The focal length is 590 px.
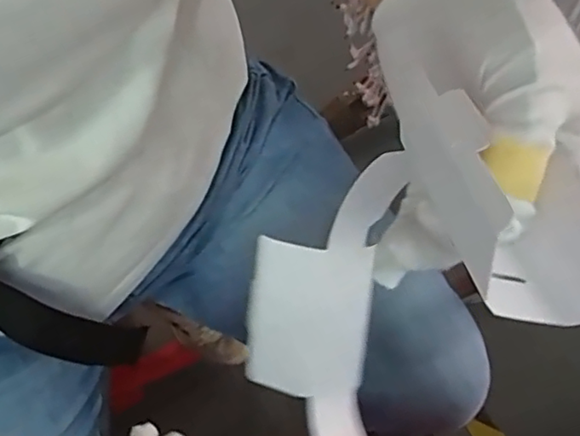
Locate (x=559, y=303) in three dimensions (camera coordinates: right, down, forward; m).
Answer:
(0.079, 0.025, 0.179)

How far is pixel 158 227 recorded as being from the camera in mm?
328

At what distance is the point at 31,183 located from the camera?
0.247 metres

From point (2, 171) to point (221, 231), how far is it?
0.637 ft

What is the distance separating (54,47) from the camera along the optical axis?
7.79 inches

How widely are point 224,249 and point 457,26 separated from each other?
0.248 m

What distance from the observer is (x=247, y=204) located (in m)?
0.418

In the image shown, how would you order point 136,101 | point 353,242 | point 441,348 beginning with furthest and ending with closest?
point 441,348 > point 353,242 > point 136,101

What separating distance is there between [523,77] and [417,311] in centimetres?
29.6

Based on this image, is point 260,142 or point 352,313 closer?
point 352,313

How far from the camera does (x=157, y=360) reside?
32.28 inches

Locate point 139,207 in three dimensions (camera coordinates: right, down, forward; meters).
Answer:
(-0.079, -0.005, 0.308)

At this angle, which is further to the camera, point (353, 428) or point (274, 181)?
point (274, 181)

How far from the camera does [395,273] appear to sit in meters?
0.237

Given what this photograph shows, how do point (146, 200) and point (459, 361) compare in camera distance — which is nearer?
point (146, 200)

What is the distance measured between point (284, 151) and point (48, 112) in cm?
21.4

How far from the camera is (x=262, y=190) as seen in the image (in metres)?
0.422

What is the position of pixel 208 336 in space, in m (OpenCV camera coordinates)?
(-0.106, 0.153, 0.757)

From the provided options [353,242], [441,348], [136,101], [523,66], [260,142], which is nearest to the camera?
[523,66]

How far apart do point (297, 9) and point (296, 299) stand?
60.7 centimetres

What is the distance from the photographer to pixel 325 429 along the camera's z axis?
0.303 meters

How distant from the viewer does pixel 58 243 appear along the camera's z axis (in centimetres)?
28.6

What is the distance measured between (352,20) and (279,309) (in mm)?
643
